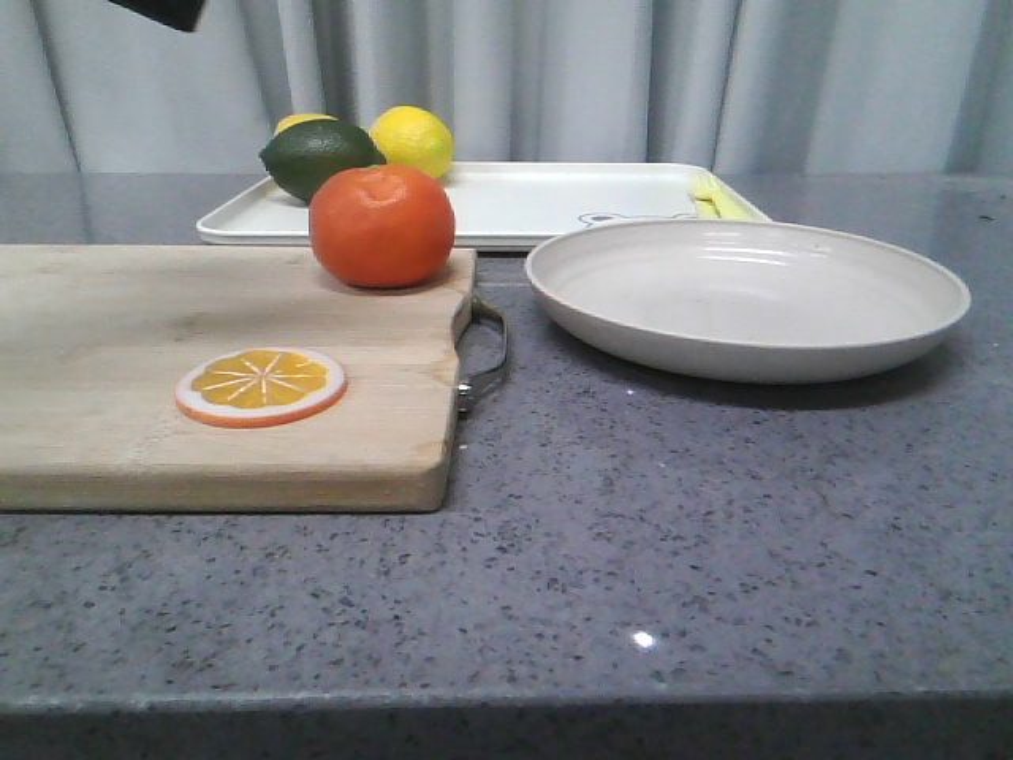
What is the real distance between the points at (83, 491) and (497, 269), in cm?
30.5
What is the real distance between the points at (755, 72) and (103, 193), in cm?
64.1
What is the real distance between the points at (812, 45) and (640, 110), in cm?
19.1
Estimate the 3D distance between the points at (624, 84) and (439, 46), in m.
0.213
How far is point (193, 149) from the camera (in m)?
0.748
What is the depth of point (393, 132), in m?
0.651
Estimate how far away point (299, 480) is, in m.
0.231
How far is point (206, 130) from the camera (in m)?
0.739
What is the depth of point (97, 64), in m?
0.739
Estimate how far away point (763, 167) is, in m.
0.785
